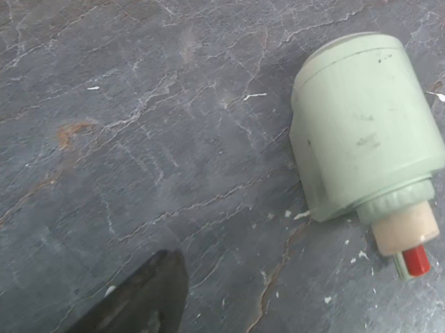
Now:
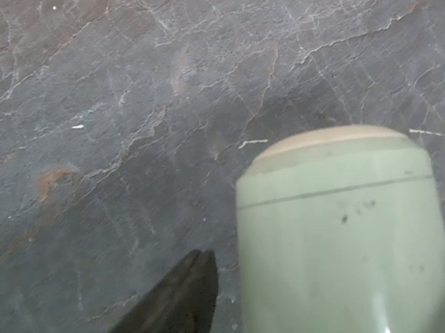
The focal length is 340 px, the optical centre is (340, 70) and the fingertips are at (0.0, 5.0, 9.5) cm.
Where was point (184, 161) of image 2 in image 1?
[199, 111]
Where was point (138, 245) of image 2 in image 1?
[163, 176]
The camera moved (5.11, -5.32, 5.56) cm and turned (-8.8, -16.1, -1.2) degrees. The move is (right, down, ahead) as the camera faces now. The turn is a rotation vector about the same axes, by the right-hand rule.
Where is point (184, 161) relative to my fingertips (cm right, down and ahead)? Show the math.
Match in image 1: (199, 111)
Lens distortion: small
Corrected for the turn = (199, 111) rotated by (8.8, 16.1, 1.2) degrees = (302, 55)
Shift in x = 302 - 184 = 118 px
Pixels from centre = 302 - 340 = -38 px
Depth = (focal length * move right - pixels from centre * move ahead) / shift = (340 * 5.11 - (-38) * 5.56) / 118 = (1737.4 - (-211.28)) / 118 = 1948.68 / 118 = 16.5 cm
Right of the camera ≈ -7.5 cm
Down from the camera ≈ 4.1 cm
From the fingertips = (right, down, depth) - fingertips = (-7.5, 4.1, 16.5) - (0.0, 5.0, 9.5) = (-7.5, -0.9, 7.0) cm
Between the fingers? no
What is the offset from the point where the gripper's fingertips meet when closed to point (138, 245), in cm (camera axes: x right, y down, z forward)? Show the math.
Match in image 1: (163, 176)
Lens distortion: small
Corrected for the turn = (163, 176) rotated by (8.8, 16.1, 1.2) degrees = (274, 111)
Shift in x = 274 - 138 = 136 px
Pixels from centre = 274 - 340 = -66 px
Depth = (focal length * move right - pixels from centre * move ahead) / shift = (340 * 5.11 - (-66) * 5.56) / 136 = (1737.4 - (-366.96)) / 136 = 2104.36 / 136 = 15.5 cm
Right of the camera ≈ -9.2 cm
Down from the camera ≈ 7.5 cm
From the fingertips = (right, down, depth) - fingertips = (-9.2, 7.5, 15.5) - (0.0, 5.0, 9.5) = (-9.2, 2.5, 6.0) cm
Between the fingers? no
